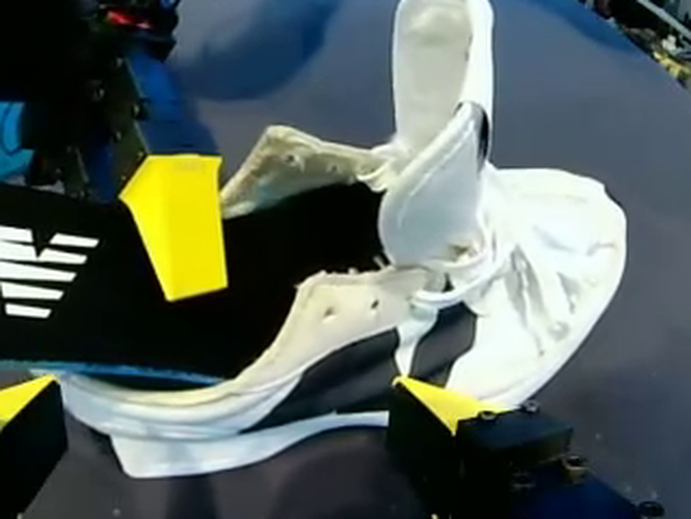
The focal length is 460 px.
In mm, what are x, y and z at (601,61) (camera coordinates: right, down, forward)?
(270, -181, 377)

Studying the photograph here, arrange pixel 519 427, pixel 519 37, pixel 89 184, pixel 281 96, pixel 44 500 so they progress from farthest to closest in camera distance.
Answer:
pixel 519 37 > pixel 281 96 > pixel 44 500 > pixel 89 184 > pixel 519 427

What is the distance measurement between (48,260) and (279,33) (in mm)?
397

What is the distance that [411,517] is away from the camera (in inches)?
7.33

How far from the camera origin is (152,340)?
11.8 centimetres

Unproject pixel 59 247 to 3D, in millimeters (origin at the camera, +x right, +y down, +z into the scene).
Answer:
(-78, -2, 108)

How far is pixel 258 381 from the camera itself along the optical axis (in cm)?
13.9

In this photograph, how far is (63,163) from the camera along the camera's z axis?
155 millimetres

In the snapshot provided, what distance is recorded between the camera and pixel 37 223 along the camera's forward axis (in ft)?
0.347

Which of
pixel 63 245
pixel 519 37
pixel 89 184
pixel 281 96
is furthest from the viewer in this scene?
pixel 519 37

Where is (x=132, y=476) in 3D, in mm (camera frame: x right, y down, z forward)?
(-99, 113, 194)

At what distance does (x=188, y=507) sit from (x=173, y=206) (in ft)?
0.505

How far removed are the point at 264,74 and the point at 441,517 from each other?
38.1 centimetres

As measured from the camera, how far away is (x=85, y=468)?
0.194 meters

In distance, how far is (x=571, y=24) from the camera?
418mm

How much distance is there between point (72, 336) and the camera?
100 millimetres

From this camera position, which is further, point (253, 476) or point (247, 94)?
point (247, 94)

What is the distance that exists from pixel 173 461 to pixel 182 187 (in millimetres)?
140

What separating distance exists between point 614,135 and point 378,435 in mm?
291

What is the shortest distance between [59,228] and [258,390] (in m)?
0.078

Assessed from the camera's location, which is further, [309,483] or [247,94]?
[247,94]

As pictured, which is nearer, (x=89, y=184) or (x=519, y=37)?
(x=89, y=184)

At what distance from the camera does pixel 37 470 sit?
77mm
